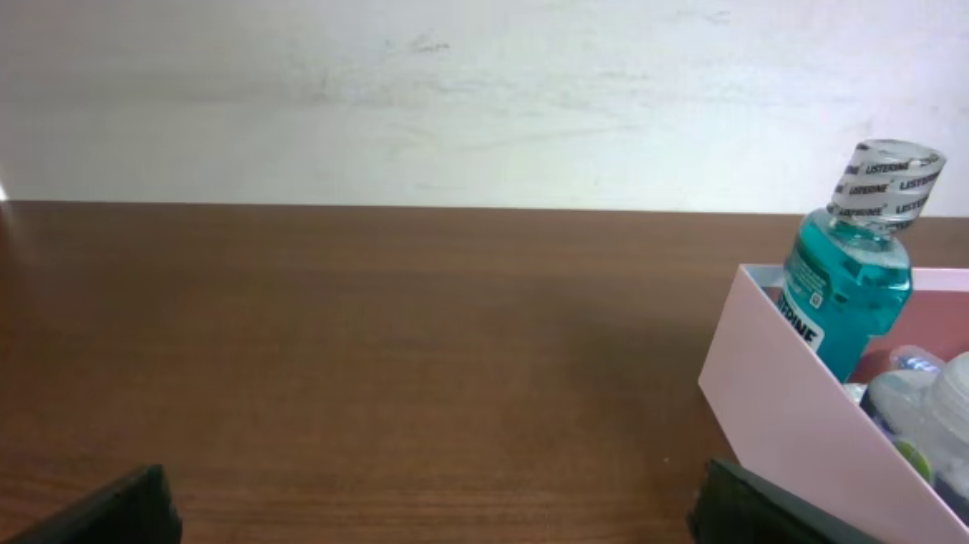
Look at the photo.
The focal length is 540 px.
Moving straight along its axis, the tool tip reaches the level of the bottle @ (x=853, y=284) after 6 in.
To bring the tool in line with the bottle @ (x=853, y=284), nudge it right.
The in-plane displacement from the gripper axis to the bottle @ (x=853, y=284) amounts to 7 in to the right and 1 in down.
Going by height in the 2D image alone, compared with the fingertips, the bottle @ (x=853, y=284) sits higher.
